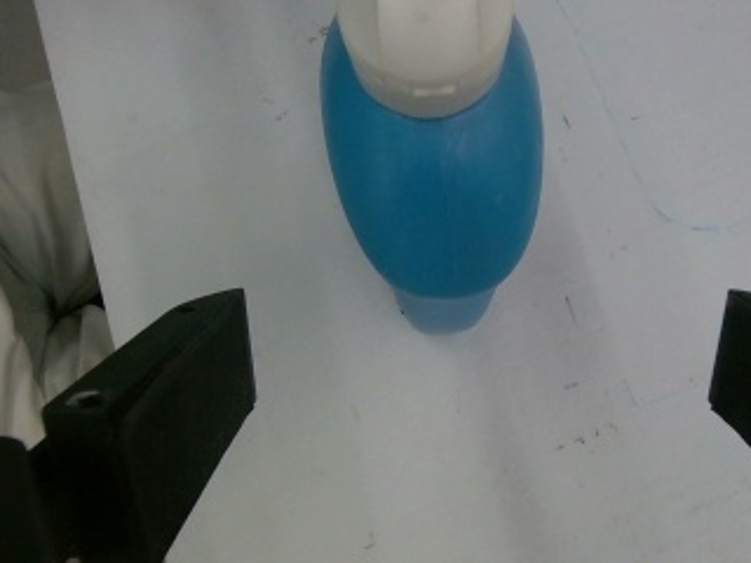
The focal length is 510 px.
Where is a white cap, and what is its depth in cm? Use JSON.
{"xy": [425, 43], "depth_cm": 8.9}
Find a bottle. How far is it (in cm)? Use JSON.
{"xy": [428, 80], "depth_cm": 9.2}
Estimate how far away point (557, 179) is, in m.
0.283
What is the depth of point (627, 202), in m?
0.279
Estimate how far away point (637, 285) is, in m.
0.272
